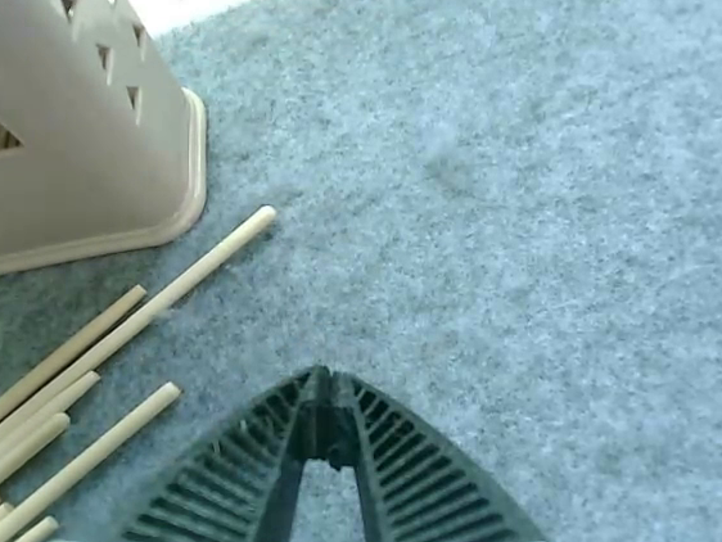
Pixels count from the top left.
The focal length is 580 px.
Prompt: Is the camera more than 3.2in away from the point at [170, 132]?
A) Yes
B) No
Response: A

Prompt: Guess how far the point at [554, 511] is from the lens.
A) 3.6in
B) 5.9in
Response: B

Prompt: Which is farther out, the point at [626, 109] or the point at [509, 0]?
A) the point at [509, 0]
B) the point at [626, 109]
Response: A

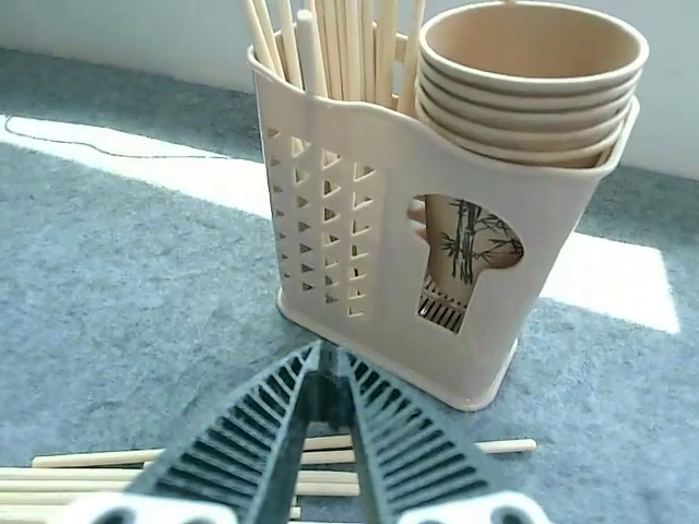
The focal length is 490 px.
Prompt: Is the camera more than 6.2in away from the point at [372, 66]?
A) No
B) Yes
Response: B

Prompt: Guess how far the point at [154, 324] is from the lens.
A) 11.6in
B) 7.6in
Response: A

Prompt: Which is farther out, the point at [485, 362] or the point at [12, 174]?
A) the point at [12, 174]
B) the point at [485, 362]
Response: A

